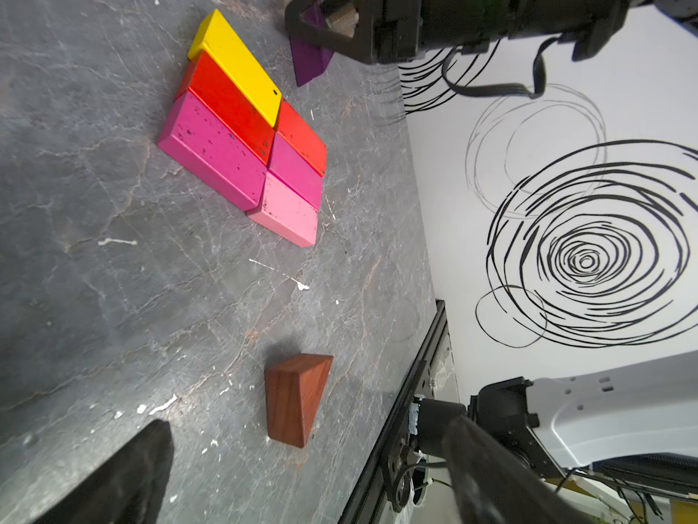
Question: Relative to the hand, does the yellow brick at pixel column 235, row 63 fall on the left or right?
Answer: left

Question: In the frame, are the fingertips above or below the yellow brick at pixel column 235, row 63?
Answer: below

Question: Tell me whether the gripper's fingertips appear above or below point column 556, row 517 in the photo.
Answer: above

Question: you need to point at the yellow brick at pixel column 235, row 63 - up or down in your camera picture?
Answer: up

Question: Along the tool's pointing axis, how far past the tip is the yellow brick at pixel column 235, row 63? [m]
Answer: 0.148

